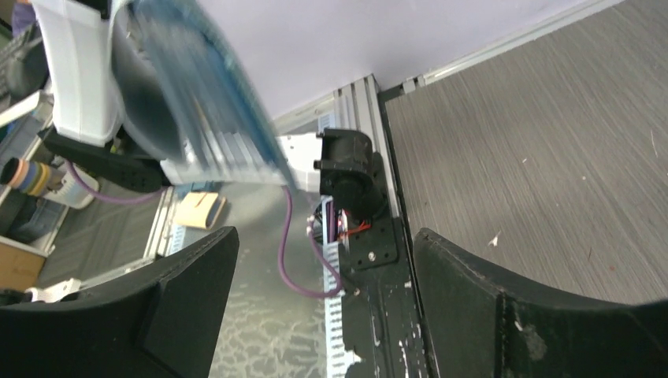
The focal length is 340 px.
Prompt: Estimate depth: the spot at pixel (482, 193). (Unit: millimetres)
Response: 454

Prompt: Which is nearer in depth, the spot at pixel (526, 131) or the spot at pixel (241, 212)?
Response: spot at pixel (526, 131)

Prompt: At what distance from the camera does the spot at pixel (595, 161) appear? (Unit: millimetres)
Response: 405

